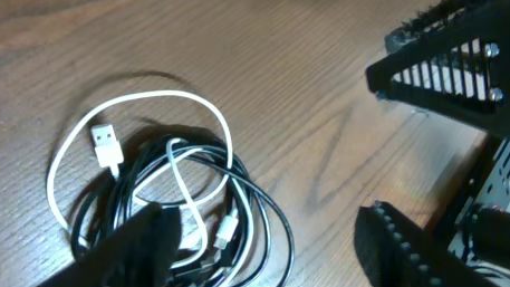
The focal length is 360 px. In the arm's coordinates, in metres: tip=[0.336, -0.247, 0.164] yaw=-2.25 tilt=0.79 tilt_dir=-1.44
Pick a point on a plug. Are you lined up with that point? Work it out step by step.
Plug: at (107, 147)
Spot straight below the gripper: (121, 164)
Offset right in the picture ~ -0.008 m
Offset up in the picture ~ 0.010 m
Picture right, in the arm's axes = (cos(yaw), sin(yaw)) = (cos(-2.25), sin(-2.25)) = (-0.628, -0.778)
Picture up, in the arm's axes = (-sin(yaw), cos(yaw)) = (0.778, -0.628)
Move = offset right * picture right + offset up * picture up = -0.008 * (-0.628, -0.778) + 0.010 * (0.778, -0.628) = (0.013, 0.000) m
Target = tip + move = (0.336, -0.247) + (0.013, 0.000) = (0.349, -0.247) m
Length of the move = sqrt(0.013**2 + 0.000**2) = 0.013 m
Lined up (within 0.02 m)? 0.013 < 0.02, so yes
